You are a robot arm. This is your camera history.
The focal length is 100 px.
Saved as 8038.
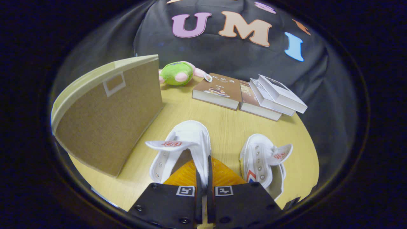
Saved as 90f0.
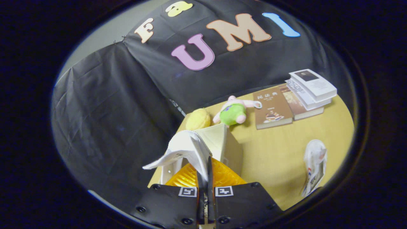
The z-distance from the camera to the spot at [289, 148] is 0.268m.
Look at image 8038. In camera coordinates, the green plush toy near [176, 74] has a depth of 0.334m.
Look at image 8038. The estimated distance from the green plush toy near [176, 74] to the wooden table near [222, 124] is 0.257m.
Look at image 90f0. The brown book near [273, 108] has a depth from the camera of 0.405m.
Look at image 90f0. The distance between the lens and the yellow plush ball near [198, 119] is 0.619m.
